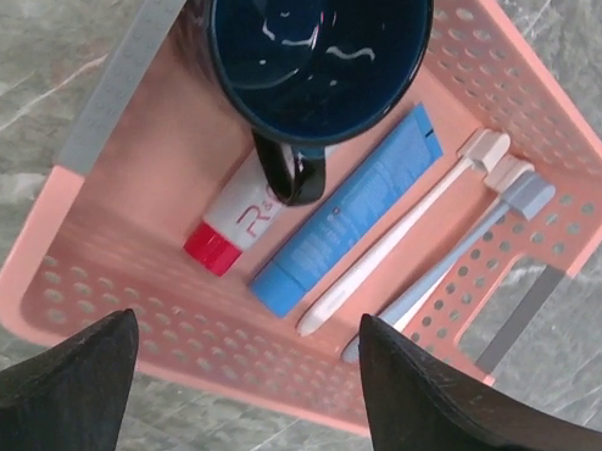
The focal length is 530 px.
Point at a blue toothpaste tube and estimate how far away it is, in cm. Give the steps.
Position in the image: (406, 154)
Edge pixels: (263, 302), (432, 126)
Span in the image = √((432 - 263)² + (302 - 126)²) = 244 px
Real span ≈ 15.0 cm
Depth = focal length × real span / span in the image = 530 × 15.0 / 244 = 32.6 cm
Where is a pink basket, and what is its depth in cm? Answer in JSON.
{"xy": [98, 261], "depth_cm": 27.3}
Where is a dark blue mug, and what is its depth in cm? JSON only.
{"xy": [305, 32], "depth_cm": 25.5}
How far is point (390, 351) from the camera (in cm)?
10.8
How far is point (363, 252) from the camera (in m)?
0.355
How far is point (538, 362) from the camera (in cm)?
52.1
